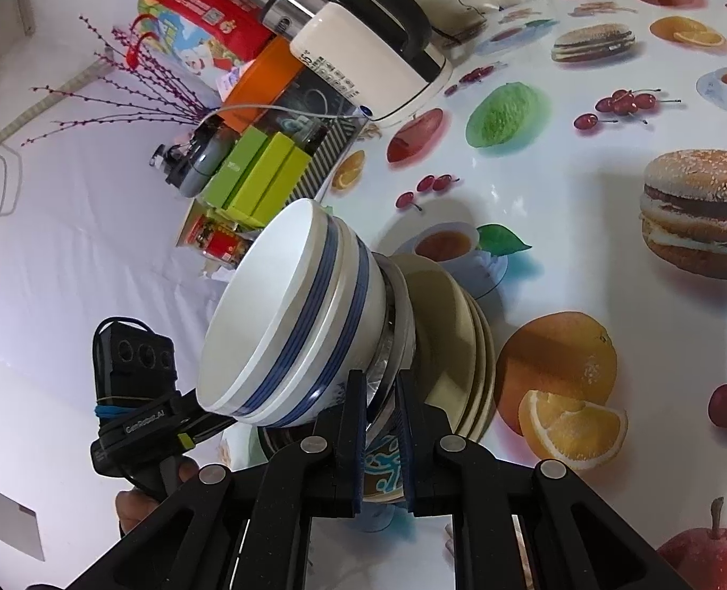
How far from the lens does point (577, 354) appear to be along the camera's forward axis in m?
0.127

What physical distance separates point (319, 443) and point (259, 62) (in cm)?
58.7

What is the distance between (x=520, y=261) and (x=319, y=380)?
0.133 meters

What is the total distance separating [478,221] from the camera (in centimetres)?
21.2

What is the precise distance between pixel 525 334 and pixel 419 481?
11.4cm

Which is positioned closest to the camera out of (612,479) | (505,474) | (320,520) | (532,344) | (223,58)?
(505,474)

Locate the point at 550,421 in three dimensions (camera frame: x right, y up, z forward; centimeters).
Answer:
(8.5, -5.8, 12.4)

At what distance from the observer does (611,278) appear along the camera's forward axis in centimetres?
12.6

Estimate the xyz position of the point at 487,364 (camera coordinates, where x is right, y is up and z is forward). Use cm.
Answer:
(5.9, -3.4, 14.7)

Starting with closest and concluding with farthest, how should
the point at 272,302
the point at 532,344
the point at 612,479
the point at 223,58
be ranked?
the point at 612,479 < the point at 532,344 < the point at 272,302 < the point at 223,58

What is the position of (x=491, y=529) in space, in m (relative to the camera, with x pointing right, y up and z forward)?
(0.023, -0.044, 0.046)

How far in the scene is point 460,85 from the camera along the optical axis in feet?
1.022

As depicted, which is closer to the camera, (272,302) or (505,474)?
(505,474)

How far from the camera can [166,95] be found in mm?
673

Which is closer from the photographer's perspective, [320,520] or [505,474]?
[505,474]

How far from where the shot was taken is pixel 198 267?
1056mm

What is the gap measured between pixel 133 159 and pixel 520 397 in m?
1.226

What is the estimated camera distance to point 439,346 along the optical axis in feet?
0.496

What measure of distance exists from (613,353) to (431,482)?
0.354ft

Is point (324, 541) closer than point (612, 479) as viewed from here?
No

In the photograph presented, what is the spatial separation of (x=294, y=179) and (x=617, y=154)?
46.8 centimetres

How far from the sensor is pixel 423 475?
6.9cm

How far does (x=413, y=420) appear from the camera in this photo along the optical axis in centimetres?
8.7
